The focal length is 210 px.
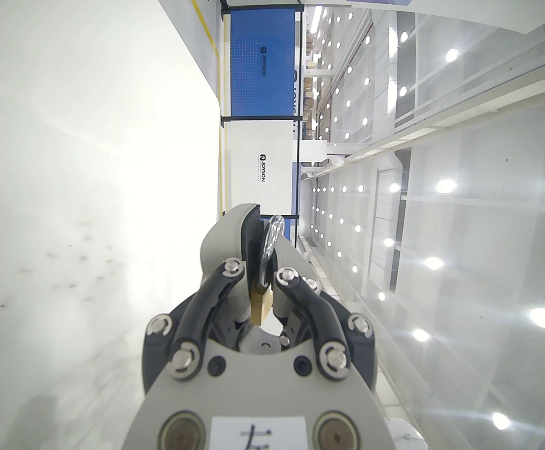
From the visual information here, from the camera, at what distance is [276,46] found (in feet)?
7.890

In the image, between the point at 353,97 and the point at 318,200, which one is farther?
the point at 318,200

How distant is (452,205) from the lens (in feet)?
15.018

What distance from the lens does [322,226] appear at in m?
10.565

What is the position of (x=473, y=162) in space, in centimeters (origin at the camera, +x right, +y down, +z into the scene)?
(426.7, -126.8, 388.7)

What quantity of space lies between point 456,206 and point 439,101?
93.34 inches

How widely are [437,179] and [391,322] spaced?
482.3cm

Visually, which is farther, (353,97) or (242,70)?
(353,97)

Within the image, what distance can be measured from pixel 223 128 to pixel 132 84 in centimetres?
286.1

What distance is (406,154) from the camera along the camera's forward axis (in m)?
5.887

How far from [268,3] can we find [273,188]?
7.061 feet

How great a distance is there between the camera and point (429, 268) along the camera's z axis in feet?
17.599

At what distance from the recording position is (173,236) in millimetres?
351

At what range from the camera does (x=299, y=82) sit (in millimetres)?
2521

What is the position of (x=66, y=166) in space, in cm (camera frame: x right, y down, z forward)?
(-16.2, -4.7, 15.5)

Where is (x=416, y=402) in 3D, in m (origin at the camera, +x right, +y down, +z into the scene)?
(4.377, 5.172, 5.412)

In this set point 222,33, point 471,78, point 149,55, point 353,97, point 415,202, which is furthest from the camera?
point 353,97

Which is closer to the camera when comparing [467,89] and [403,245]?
[467,89]

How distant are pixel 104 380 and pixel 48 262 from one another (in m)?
0.155

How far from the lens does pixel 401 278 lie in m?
6.362

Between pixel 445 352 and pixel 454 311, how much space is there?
1160 mm

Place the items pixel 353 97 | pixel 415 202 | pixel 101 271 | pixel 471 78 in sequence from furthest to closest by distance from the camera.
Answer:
pixel 353 97, pixel 415 202, pixel 471 78, pixel 101 271

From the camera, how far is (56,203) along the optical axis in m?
0.149
